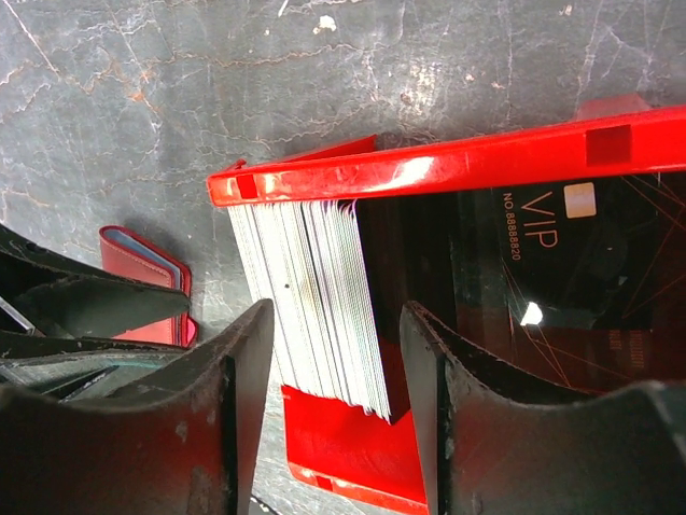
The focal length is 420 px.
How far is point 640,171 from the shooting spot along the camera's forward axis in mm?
74

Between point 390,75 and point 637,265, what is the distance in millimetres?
113

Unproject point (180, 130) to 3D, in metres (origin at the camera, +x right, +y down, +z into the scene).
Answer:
(-0.093, -0.072, 0.239)

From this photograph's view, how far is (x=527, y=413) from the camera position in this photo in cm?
5.0

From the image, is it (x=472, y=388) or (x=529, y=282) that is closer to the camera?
(x=472, y=388)

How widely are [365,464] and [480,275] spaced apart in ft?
0.283

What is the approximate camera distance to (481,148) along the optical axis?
8.6 centimetres

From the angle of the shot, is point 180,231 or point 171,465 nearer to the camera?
point 171,465

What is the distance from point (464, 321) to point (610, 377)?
0.184 ft

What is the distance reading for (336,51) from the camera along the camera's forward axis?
177mm

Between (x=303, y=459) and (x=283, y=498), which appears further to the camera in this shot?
(x=283, y=498)

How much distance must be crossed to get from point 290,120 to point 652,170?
0.518 feet

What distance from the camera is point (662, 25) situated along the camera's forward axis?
124mm

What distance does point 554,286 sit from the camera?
0.492 feet

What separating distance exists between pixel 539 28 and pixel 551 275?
0.084 m

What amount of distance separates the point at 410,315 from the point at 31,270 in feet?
0.618

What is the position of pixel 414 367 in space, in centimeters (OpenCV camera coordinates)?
(2.1, 3.2, 12.3)

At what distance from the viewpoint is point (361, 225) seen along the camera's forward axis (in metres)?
0.135

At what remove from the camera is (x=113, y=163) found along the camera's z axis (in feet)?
0.926

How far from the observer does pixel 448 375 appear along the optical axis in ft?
0.282

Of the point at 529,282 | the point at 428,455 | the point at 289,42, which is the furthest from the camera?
the point at 289,42

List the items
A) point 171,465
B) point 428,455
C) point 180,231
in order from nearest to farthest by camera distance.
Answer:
point 171,465
point 428,455
point 180,231

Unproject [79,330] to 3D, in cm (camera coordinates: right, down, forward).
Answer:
(-14.6, 4.0, 23.1)
